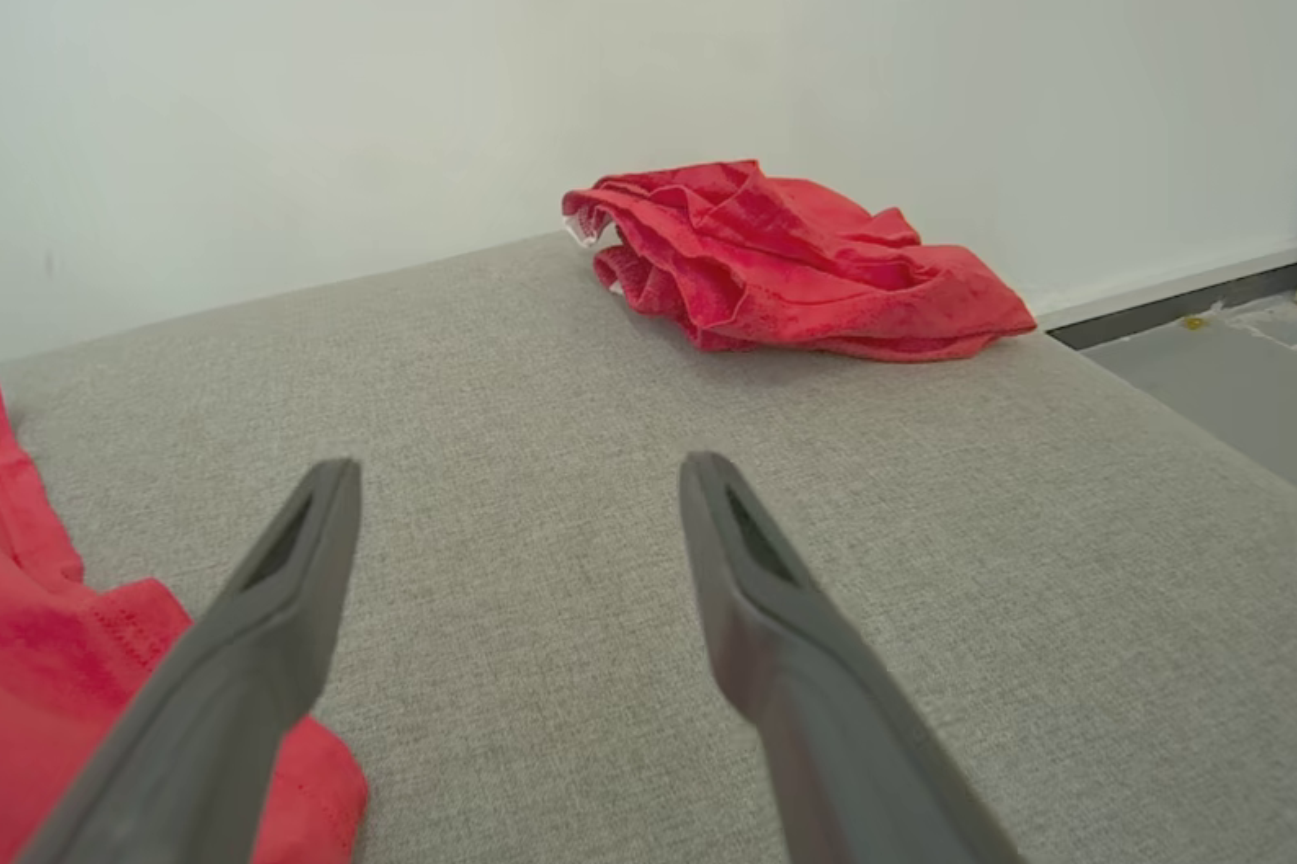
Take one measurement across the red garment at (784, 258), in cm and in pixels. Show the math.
Real size ~ 16.3 cm
Edge pixels: (606, 249), (989, 270)
Size in pixels = sqrt((989 - 606)**2 + (270 - 249)**2) = 384 px
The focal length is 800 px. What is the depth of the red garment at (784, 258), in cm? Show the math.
Distance from the camera = focal length * real size / size in pixels = 800 * 16.3 / 384 = 34.0 cm
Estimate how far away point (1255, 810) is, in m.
0.172
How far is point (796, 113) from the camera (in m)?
0.681
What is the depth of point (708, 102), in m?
0.655
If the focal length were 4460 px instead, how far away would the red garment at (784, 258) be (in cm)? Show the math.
Distance from the camera = focal length * real size / size in pixels = 4460 * 16.3 / 384 = 189.3 cm
